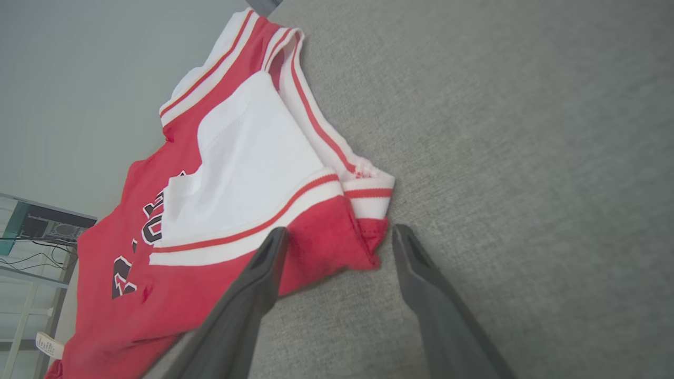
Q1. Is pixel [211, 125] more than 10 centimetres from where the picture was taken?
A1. Yes.

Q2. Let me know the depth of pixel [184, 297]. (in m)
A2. 0.140 metres.

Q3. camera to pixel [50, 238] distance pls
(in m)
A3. 1.016 metres.

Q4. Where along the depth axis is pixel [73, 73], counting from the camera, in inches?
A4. 19.8 inches.

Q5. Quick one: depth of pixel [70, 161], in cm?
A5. 65.0 centimetres.

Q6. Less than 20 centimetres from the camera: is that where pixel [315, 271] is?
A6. Yes.

